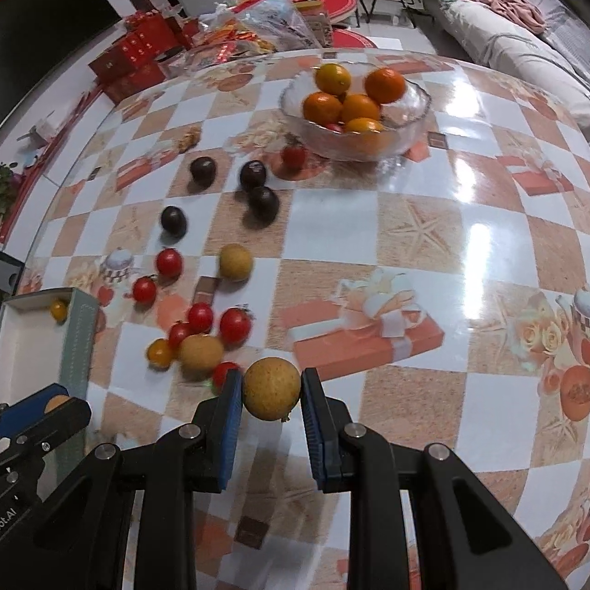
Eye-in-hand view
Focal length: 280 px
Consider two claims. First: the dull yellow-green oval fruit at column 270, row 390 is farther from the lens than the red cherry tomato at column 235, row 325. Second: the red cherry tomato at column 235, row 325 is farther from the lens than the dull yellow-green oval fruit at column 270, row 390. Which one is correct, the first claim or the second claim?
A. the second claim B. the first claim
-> A. the second claim
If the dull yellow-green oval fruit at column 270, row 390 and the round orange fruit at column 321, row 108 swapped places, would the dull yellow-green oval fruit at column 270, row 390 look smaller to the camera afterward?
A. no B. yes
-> B. yes
